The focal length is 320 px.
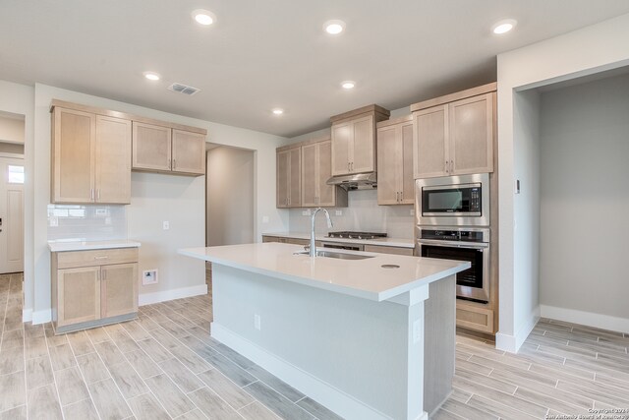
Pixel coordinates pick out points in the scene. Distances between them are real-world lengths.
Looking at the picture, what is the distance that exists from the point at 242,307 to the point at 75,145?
2.62m

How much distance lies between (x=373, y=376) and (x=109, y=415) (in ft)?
5.28

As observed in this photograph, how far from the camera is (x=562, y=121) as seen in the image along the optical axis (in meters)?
3.49

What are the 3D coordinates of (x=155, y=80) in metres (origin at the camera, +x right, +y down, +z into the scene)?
(-1.66, -1.35, 3.31)

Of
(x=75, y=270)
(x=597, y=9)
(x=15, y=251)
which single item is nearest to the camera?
(x=597, y=9)

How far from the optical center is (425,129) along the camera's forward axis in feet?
11.1

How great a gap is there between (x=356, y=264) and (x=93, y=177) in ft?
10.6

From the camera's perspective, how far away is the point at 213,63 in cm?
296

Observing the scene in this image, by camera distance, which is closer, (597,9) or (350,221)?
(597,9)

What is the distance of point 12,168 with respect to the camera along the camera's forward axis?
20.1ft

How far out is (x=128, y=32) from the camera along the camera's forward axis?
246 centimetres

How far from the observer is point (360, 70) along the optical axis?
3125 mm

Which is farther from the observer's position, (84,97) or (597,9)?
(84,97)

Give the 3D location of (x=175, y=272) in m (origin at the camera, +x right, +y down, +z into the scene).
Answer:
(-1.99, 0.90, 4.53)

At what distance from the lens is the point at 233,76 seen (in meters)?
3.24

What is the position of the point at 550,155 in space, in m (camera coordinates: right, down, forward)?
(2.67, -0.61, 3.58)

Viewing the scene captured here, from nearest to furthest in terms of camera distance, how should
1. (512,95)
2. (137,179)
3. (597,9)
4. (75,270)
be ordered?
(597,9) → (512,95) → (75,270) → (137,179)

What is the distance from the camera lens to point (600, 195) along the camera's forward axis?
3289 mm

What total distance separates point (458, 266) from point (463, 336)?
5.07 ft

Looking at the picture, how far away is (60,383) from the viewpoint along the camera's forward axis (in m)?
2.29

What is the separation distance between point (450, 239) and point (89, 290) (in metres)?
3.76

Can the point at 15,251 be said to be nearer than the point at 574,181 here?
No

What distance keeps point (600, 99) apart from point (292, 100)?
3.30 meters
